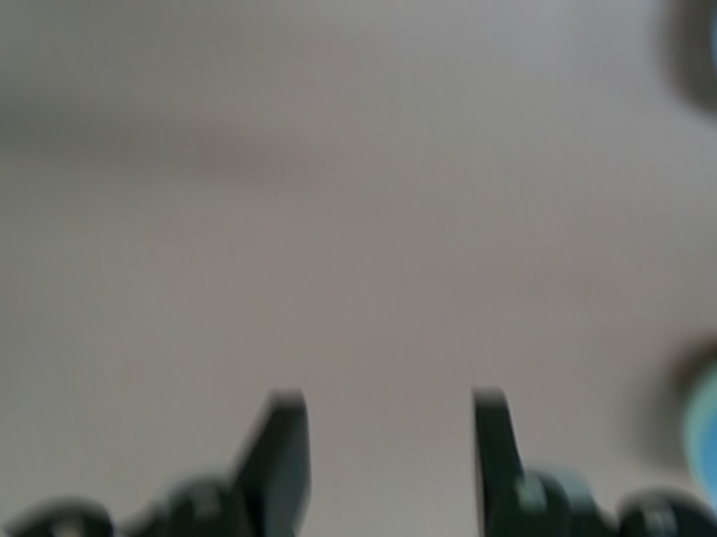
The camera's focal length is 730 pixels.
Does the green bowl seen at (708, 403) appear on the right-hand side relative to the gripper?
yes
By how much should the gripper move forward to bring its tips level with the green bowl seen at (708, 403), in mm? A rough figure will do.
356 millimetres
